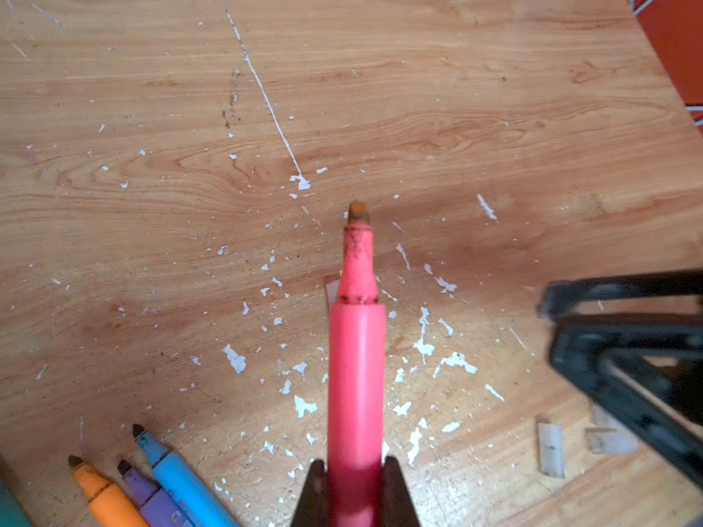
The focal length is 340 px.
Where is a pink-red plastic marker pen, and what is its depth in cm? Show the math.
Position in the image: (357, 317)
Edge pixels: (328, 398), (382, 399)
Size in the image = √((382 − 328)² + (399 − 398)²) = 54 px
Actual size ≈ 1.4 cm
Distance = focal length × actual size / size in the image = 340 × 1.4 / 54 = 8.8 cm
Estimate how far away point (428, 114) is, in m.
0.331
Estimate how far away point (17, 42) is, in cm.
24.9
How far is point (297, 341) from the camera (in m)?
0.242
